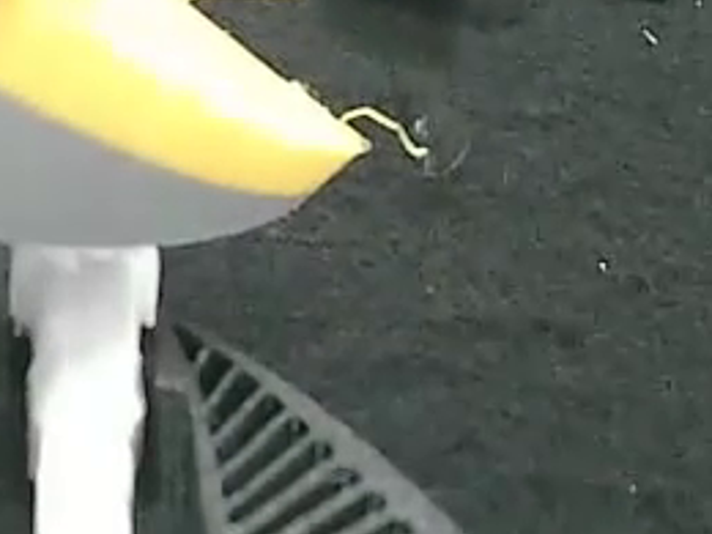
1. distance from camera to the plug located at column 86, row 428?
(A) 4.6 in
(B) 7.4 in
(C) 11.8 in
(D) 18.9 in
(A)
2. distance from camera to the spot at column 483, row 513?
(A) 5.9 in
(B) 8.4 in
(B)
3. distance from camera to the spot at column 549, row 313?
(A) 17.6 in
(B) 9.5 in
(B)
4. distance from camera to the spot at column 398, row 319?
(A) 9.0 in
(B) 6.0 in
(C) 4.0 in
(A)
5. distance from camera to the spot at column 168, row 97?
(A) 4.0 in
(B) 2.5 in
(A)
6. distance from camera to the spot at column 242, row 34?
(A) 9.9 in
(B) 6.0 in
(A)
